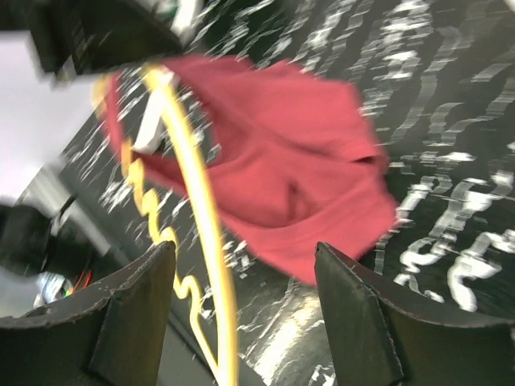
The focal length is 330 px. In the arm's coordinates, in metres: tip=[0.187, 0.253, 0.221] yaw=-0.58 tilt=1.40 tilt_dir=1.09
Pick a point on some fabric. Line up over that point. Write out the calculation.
Fabric: pixel (299, 169)
Where the gripper would land: (350, 321)
Offset right in the image ≈ -0.020 m
Offset up in the image ≈ 0.149 m
Image right, in the arm's axes = (cos(yaw), sin(yaw)) = (cos(-0.58), sin(-0.58)) = (0.836, -0.548)
Image up, in the arm's axes = (-sin(yaw), cos(yaw)) = (0.548, 0.836)
Move = offset right · image right + offset up · image up = -0.020 · (0.836, -0.548) + 0.149 · (0.548, 0.836) = (0.065, 0.136) m
New position = tip + move = (0.187, 0.253) + (0.065, 0.136) = (0.252, 0.389) m
Distance to move = √(0.065² + 0.136²) = 0.151 m
Lined up before the move (within 0.02 m)? 0.151 ≥ 0.02, so no
